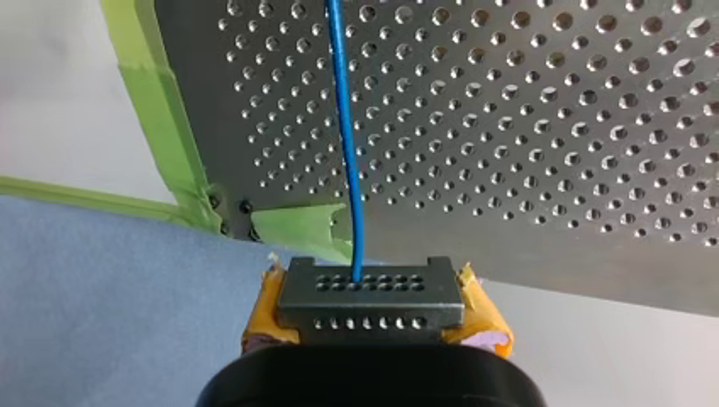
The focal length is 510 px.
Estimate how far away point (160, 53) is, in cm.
33.5
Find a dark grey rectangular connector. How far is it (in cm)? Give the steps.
Location: (395, 309)
Edge pixels: (278, 301), (462, 301)
Size in the image = 462 - 278 = 184 px
True size: about 4.1 cm
Depth = focal length * true size / size in the image = 510 * 4.1 / 184 = 11.4 cm
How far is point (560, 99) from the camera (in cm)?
28.1
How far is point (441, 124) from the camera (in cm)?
31.2
